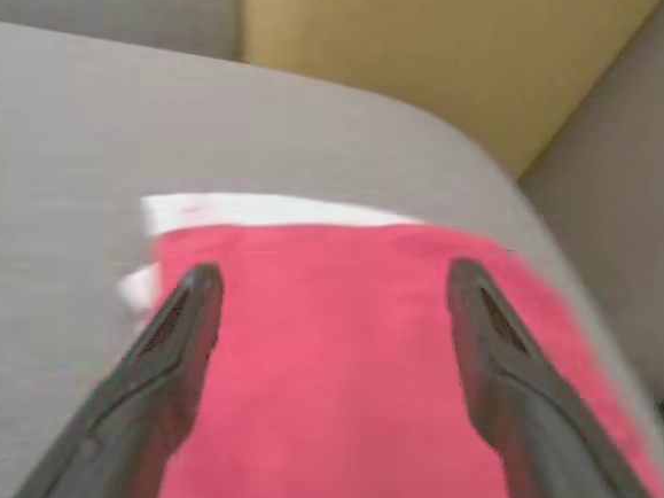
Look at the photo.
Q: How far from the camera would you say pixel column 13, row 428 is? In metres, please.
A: 0.153 metres
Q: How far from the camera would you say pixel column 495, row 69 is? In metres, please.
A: 0.471 metres
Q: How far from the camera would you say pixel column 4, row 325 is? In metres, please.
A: 0.170 metres
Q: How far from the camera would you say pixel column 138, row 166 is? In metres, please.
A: 0.237 metres
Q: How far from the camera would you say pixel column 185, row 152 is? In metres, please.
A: 0.256 metres
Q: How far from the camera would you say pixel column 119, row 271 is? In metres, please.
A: 0.198 metres
